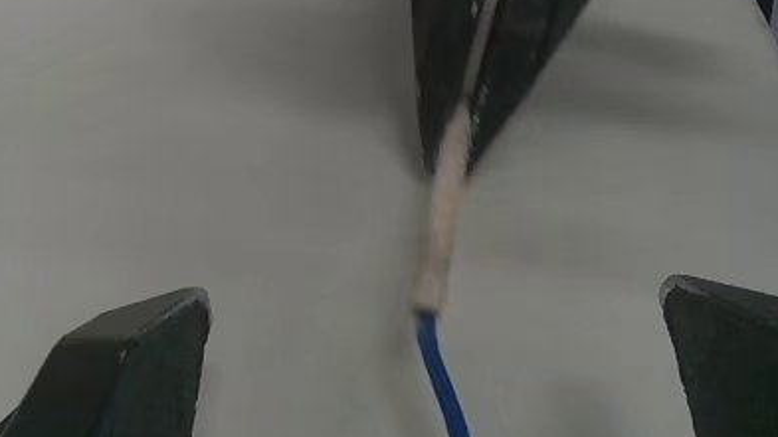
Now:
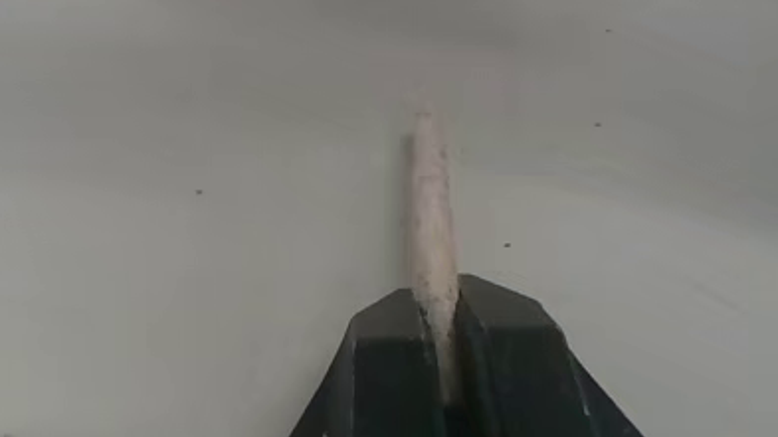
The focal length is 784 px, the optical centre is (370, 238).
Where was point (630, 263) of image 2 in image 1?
[529, 275]
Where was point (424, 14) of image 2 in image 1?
[347, 64]
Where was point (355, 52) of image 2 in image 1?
[285, 105]
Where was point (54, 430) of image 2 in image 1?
out of view
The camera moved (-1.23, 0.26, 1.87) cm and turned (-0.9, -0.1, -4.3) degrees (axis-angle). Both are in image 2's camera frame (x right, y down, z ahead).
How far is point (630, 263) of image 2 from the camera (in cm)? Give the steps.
In image 1: (529, 275)
Lens distortion: small
Without the rotation = (529, 275) rotated by (0.9, 0.1, 4.3) degrees = (528, 275)
Shift in x = 528 - 630 = -102 px
Pixels from centre = 528 - 370 = 158 px
Depth = (focal length * move right - pixels from centre * move ahead) / shift = (784 * (-1.23) - 158 * 1.87) / (-102) = (-964.32 - 295.46) / (-102) = -1259.78 / (-102) = 12.4 cm
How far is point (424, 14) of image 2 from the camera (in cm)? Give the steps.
In image 1: (347, 64)
Lens distortion: small
Without the rotation = (347, 64) rotated by (0.9, 0.1, 4.3) degrees = (362, 50)
Shift in x = 362 - 424 = -62 px
Pixels from centre = 362 - 370 = -8 px
Depth = (focal length * move right - pixels from centre * move ahead) / shift = (784 * (-1.23) - (-8) * 1.87) / (-62) = (-964.32 - (-14.96)) / (-62) = -949.36 / (-62) = 15.3 cm
